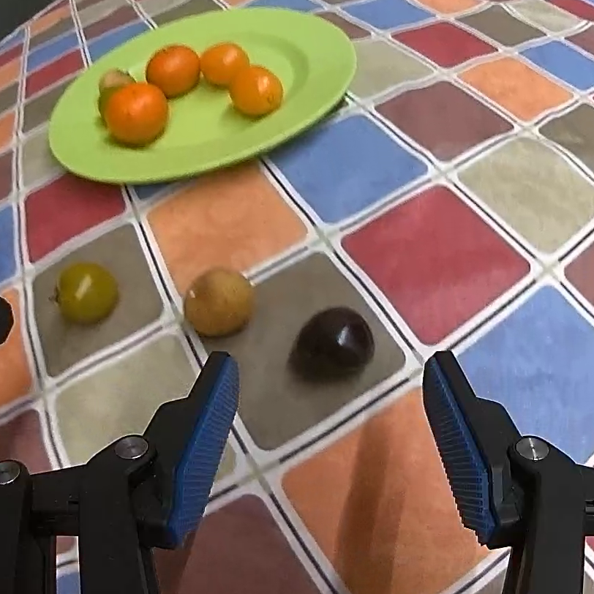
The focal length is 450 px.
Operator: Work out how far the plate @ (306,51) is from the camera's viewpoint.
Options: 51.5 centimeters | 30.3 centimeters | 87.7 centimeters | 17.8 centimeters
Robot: 30.3 centimeters
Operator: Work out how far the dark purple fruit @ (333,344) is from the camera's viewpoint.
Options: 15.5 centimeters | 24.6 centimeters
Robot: 15.5 centimeters
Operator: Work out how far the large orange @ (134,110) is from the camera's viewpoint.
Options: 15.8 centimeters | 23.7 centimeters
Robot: 23.7 centimeters
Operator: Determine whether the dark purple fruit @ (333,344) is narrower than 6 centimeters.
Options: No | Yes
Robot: Yes
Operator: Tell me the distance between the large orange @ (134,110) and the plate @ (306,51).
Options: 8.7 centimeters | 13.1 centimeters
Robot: 13.1 centimeters
